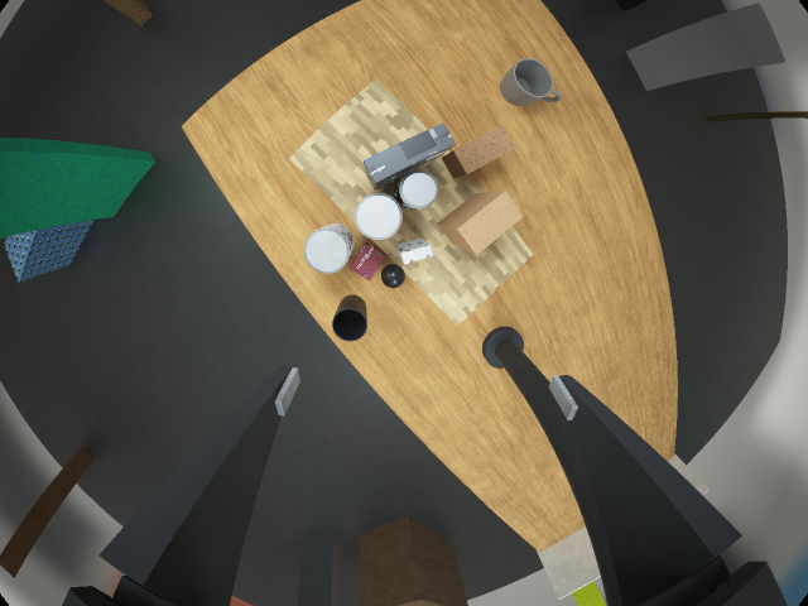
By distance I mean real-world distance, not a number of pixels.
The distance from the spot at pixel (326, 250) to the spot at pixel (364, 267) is 13 cm.
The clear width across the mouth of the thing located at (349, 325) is 5 cm.
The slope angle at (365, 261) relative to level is 1°.
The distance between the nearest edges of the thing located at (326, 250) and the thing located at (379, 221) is 2 cm.
